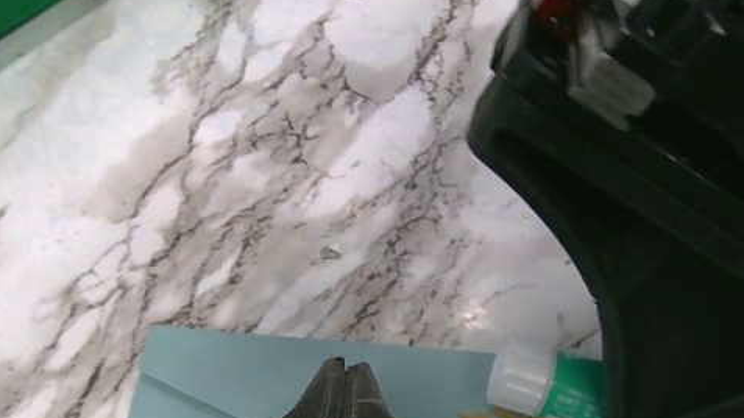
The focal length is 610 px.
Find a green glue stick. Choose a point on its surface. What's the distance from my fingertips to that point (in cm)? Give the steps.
Where the fingertips would meet: pixel (347, 376), depth: about 14.9 cm
Green glue stick: pixel (537, 381), depth: about 15.1 cm
Ahead = object depth - fingertip depth = 15.1 - 14.9 = 0.2 cm
Right of the fingertips: about 4.7 cm
Down from the fingertips: about 0.2 cm
Total distance = sqrt(ahead^2 + right^2 + down^2) = sqrt(0.2^2 + 4.7^2 + 0.2^2) = 4.7 cm
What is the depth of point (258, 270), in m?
0.207
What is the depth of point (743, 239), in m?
0.091
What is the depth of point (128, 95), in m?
0.241
